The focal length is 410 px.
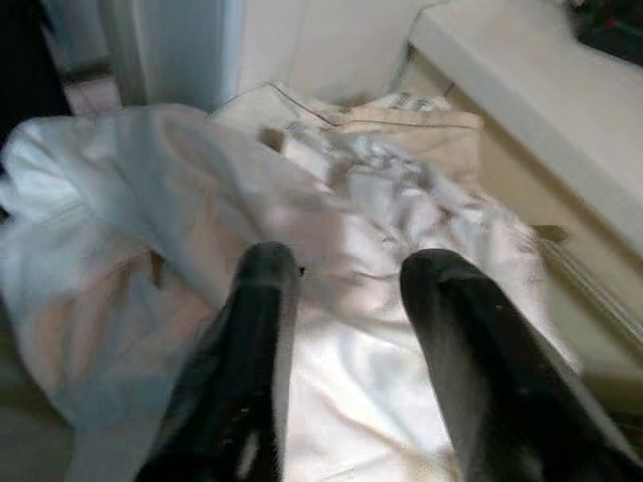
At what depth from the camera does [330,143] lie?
28.5cm

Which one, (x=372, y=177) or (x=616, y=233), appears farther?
(x=616, y=233)

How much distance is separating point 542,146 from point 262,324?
37.0 centimetres

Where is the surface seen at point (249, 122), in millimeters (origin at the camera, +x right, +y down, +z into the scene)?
(-52, -84, 299)

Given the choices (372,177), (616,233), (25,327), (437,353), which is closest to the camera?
(437,353)

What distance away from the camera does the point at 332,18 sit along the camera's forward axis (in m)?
0.308

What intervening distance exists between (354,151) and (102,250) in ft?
0.575

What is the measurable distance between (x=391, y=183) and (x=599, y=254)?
0.730 ft

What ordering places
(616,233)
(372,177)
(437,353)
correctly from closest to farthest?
(437,353) < (372,177) < (616,233)

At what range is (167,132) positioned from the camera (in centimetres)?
20.2

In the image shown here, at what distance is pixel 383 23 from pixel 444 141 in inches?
4.68

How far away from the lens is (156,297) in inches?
6.97

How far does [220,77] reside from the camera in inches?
11.51

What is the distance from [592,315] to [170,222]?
373mm

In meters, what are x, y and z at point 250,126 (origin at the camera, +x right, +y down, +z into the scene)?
(-0.051, -0.081, 0.297)

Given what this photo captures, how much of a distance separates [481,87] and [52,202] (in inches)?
14.13

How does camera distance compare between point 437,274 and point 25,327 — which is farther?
point 25,327

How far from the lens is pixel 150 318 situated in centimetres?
17.3

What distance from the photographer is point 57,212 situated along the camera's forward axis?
18.5 cm

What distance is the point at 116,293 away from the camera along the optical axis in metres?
0.177

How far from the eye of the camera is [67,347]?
0.550 ft

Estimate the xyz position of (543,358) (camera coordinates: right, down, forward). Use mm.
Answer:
(34, 19, 62)

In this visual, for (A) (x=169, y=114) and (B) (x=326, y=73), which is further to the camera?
(B) (x=326, y=73)
